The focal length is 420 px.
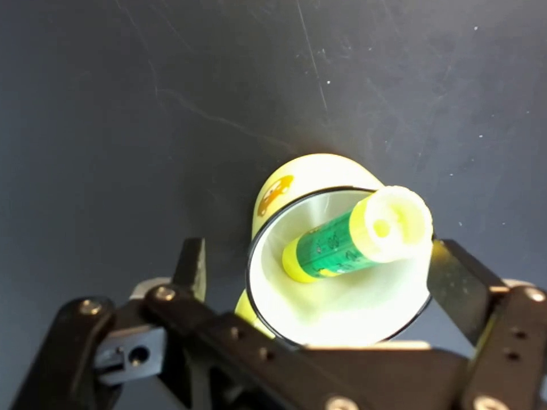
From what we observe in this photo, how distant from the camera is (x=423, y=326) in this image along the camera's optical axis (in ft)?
1.095

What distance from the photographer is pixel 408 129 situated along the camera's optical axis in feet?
0.915

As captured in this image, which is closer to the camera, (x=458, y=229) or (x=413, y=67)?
(x=413, y=67)

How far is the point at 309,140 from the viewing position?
278mm

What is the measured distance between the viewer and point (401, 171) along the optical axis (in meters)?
0.289

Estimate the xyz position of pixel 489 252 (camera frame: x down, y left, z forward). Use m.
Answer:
(0.034, -0.154, 0.313)

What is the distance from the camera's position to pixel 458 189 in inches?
11.62

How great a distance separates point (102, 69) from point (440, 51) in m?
0.208

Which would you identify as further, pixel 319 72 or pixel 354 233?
pixel 319 72

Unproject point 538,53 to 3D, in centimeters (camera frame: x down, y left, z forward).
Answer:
(-9.1, -15.9, 26.6)

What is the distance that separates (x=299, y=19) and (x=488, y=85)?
4.89 inches

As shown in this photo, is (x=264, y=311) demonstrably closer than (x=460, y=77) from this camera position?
Yes

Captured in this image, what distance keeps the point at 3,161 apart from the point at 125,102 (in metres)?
0.097

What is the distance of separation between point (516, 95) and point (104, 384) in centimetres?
28.2

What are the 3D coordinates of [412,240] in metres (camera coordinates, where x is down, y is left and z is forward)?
(0.015, -0.059, 0.185)

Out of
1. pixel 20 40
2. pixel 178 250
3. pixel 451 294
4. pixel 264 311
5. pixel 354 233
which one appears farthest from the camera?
pixel 178 250

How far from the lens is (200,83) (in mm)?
263

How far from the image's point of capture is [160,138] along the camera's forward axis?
27.3cm

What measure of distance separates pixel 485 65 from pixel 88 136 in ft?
0.838

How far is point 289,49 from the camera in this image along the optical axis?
0.258 m

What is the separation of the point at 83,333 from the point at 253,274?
0.407 feet

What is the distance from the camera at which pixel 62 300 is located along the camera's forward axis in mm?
315

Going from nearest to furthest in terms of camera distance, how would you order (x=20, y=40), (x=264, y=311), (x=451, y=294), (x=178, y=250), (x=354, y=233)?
(x=451, y=294)
(x=354, y=233)
(x=264, y=311)
(x=20, y=40)
(x=178, y=250)
